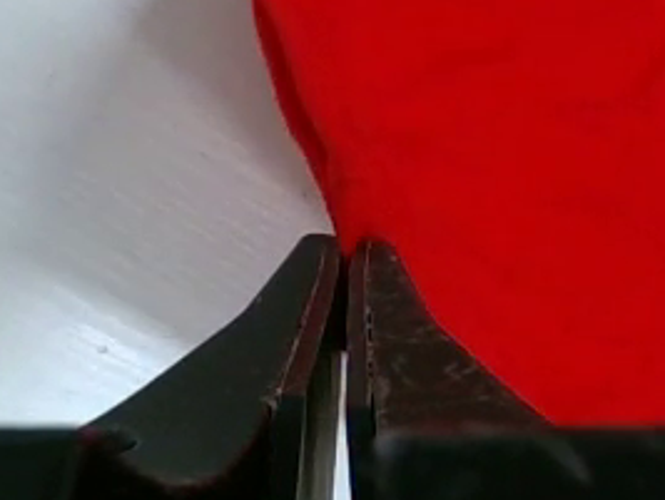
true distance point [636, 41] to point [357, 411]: 21 cm.
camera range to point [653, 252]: 27 cm.
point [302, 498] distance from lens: 10 cm.
